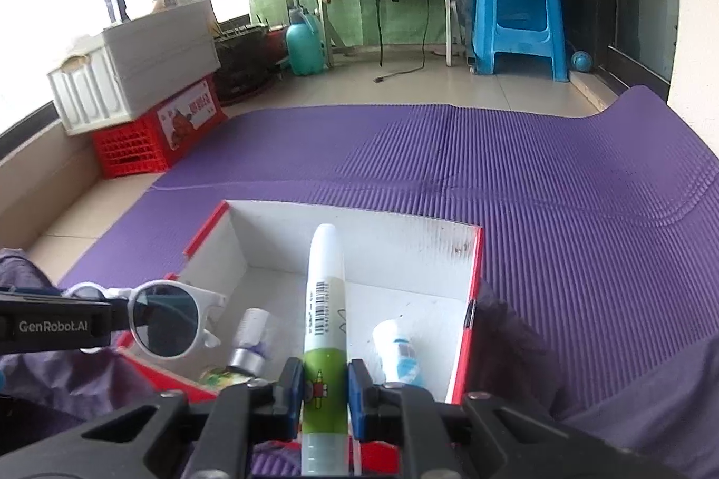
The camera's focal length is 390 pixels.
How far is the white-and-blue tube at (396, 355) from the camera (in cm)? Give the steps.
Real span ≈ 3.3 cm
Endpoints: (380, 360), (414, 350)
Span in pixels = √((414 - 380)² + (360 - 350)²) = 35 px
Distance from the camera = focal length · real span / span in pixels = 390 · 3.3 / 35 = 36.8 cm
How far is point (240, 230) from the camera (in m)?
0.45
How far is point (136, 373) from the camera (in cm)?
39.3
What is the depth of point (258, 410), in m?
0.09
